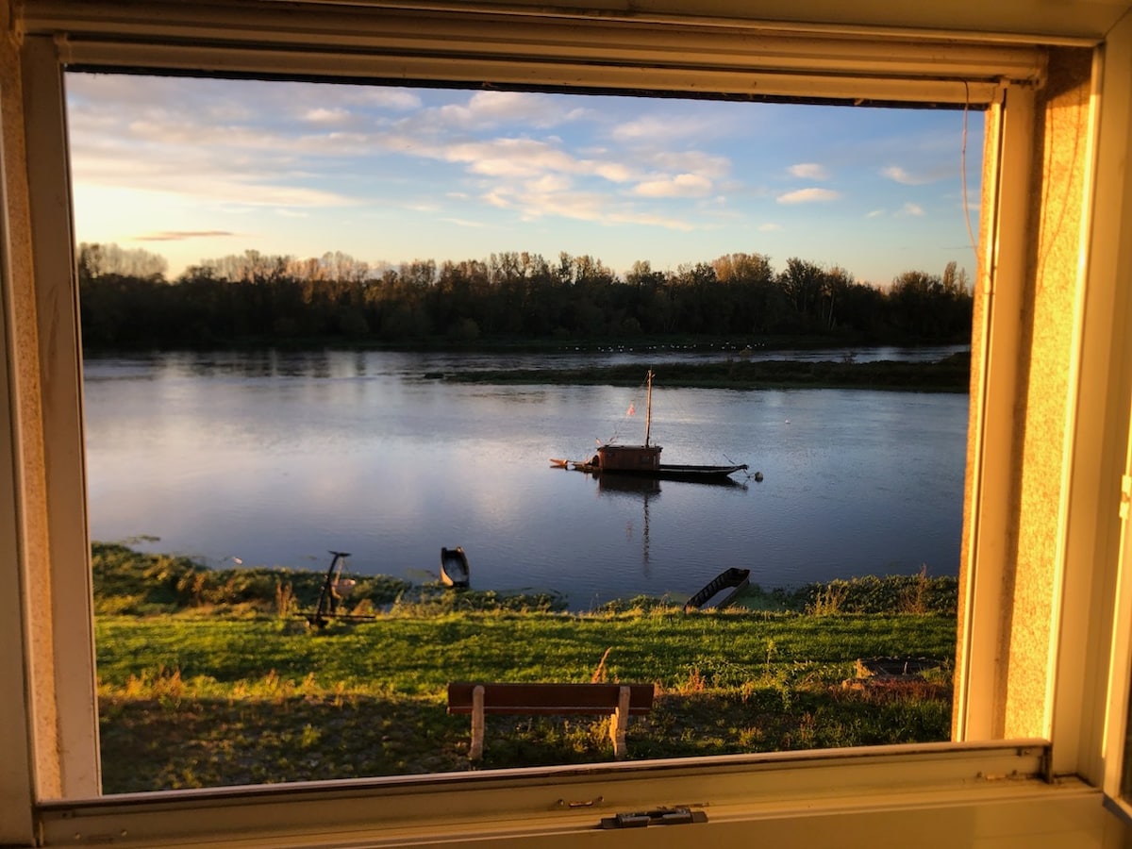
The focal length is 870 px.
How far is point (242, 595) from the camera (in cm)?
115.2
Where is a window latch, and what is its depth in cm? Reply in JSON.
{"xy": [655, 819], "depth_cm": 95.2}
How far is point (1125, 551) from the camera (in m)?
0.96
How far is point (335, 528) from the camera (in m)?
1.16
